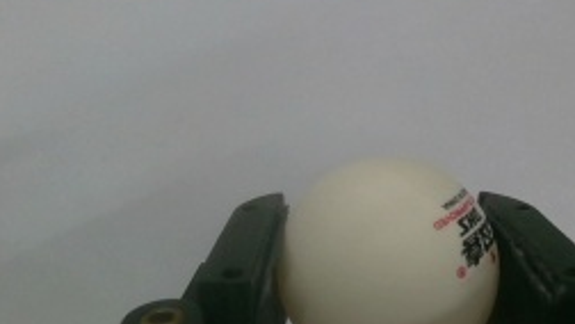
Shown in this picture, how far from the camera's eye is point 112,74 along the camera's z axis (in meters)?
0.20

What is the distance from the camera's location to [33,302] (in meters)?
0.15

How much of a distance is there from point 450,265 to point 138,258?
0.12 m

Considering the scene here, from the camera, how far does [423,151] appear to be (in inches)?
7.86

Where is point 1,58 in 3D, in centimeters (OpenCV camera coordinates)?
(-10.9, -3.9, 20.3)

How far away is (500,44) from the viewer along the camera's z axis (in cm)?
24.0

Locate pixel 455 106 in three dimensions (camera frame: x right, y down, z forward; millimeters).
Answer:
(74, -25, 216)

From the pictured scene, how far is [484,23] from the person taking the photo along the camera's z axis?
247mm

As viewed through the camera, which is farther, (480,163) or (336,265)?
(480,163)

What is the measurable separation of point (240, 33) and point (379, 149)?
8.1 centimetres

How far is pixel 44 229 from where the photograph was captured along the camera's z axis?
0.17 m

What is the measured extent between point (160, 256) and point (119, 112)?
61mm

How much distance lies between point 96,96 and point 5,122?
0.105 ft

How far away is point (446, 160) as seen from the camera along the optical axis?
0.651 ft

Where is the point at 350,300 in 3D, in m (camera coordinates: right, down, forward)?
(0.009, 0.020, 0.069)

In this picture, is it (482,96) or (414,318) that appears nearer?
(414,318)

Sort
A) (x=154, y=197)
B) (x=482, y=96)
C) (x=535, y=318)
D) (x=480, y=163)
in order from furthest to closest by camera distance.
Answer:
(x=482, y=96) → (x=480, y=163) → (x=154, y=197) → (x=535, y=318)

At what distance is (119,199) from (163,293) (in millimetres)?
38

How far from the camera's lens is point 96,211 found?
0.17 m

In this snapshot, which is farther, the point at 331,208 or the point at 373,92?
the point at 373,92

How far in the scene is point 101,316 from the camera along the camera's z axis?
0.15 m

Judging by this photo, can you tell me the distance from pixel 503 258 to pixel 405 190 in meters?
0.02

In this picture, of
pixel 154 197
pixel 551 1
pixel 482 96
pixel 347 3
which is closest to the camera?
pixel 154 197
